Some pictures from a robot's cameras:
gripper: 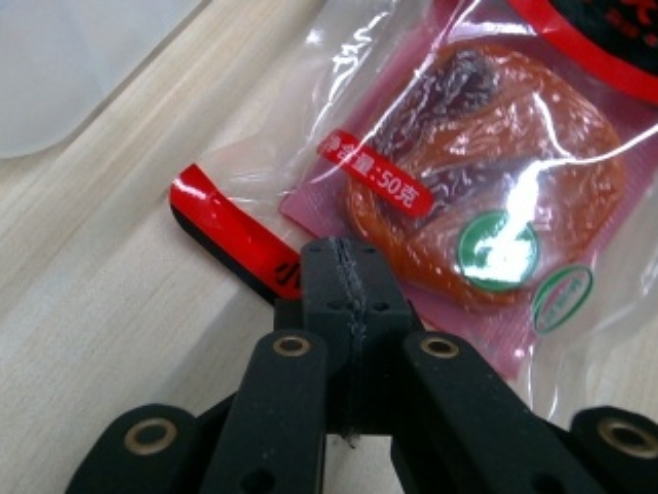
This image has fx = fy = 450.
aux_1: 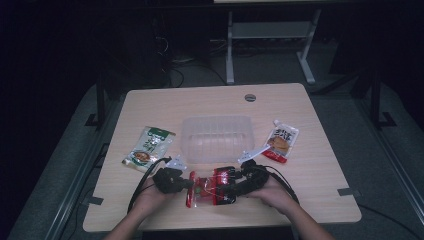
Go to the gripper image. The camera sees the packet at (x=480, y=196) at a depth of 3.4 in.
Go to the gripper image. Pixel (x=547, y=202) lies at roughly 3.4 in from the camera.
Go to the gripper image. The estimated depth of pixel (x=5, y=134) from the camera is 3.8 in.
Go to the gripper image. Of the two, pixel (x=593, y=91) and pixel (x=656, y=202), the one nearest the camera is pixel (x=593, y=91).
